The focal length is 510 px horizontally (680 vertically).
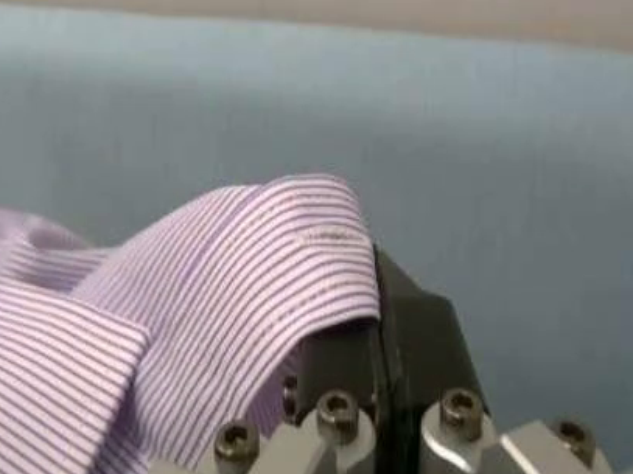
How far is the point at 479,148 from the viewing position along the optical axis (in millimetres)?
467

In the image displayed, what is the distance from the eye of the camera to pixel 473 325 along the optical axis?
1.685 feet

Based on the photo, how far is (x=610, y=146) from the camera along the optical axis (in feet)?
1.387

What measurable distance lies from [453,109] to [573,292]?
166 millimetres

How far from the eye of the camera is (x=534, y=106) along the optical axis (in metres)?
0.451

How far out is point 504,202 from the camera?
46.4 centimetres

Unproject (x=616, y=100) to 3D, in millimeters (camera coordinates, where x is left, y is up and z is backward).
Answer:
(-249, 85, -425)

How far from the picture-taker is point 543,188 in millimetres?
446

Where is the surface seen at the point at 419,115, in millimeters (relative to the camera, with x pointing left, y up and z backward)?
(-98, 86, -493)

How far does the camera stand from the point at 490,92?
1.532ft

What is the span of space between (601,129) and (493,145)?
0.086 meters

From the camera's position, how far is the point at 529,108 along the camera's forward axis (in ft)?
1.483

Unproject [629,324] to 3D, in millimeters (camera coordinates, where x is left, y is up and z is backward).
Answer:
(-274, -57, -437)

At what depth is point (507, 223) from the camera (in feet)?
1.530
